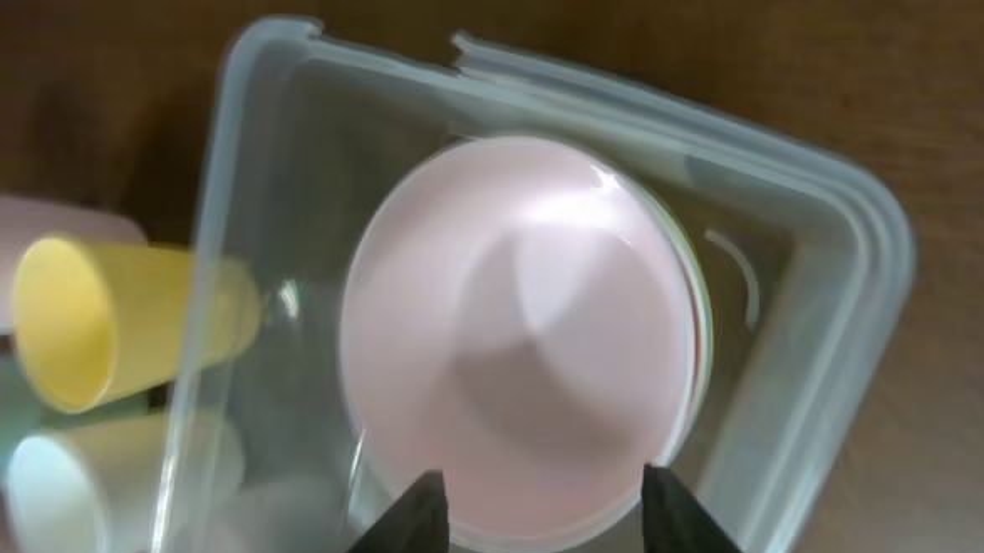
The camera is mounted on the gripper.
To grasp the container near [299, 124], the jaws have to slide left.
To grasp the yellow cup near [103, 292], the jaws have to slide left.
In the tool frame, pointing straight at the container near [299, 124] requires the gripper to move up.
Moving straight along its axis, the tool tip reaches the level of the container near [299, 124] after 12.3 centimeters.
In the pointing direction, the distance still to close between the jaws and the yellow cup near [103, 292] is 13.2 centimeters.
